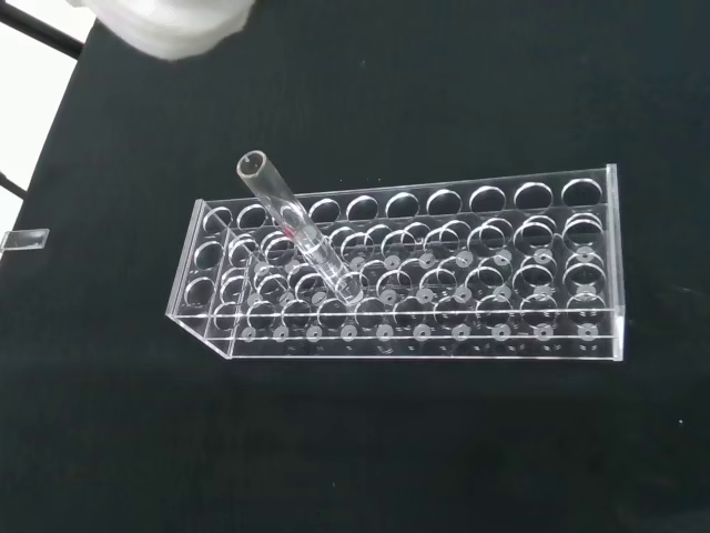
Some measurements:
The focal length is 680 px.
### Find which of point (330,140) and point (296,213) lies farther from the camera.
point (330,140)

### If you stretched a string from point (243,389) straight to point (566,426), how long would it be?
20.0 centimeters

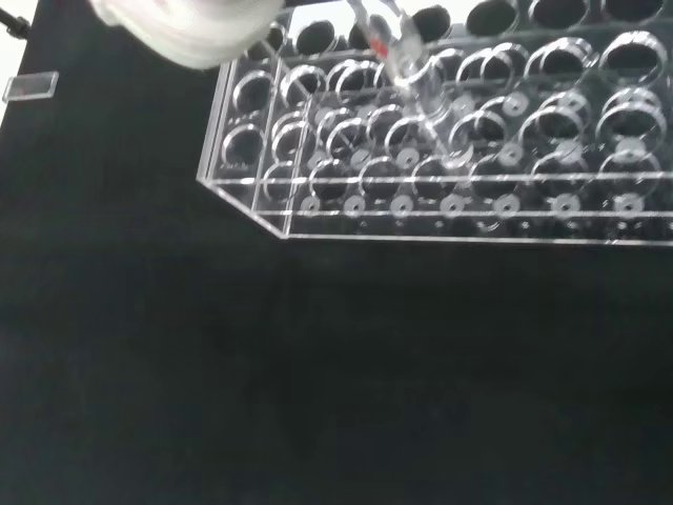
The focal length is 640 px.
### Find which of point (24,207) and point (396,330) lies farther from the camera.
point (24,207)

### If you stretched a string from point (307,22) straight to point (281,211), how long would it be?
8.2 centimeters

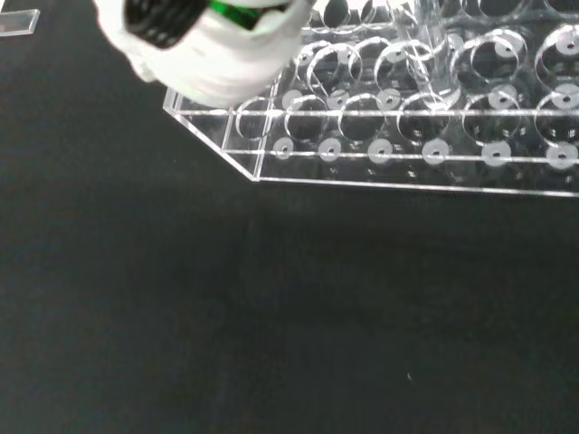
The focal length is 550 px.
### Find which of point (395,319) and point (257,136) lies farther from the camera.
point (257,136)

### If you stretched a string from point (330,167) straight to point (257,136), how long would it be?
3.7 centimeters

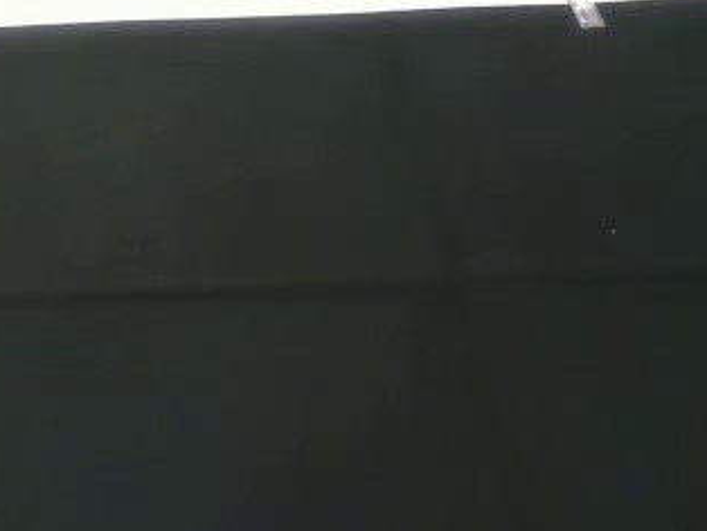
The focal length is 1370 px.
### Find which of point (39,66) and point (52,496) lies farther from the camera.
point (39,66)

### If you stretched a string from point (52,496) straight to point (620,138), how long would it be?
47.8 centimeters

